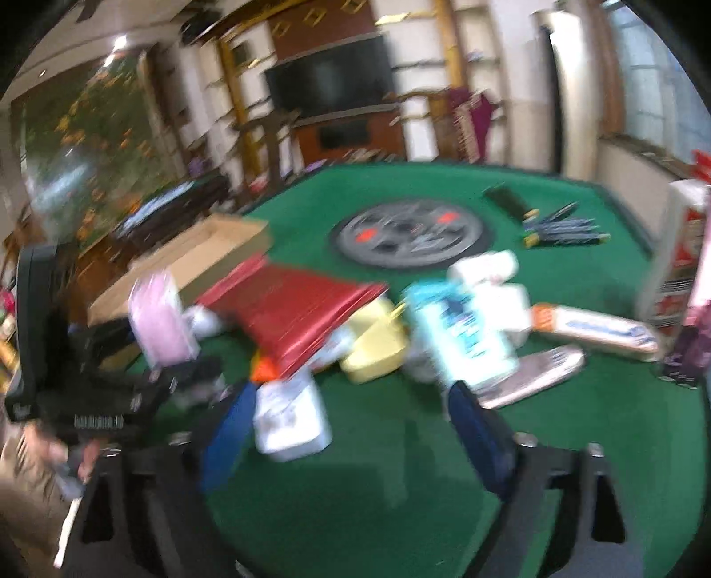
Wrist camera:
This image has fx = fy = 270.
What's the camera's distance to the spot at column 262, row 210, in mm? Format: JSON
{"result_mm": 580}
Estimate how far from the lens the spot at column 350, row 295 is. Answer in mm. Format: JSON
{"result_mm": 173}
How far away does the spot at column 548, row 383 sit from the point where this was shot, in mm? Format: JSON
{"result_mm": 146}
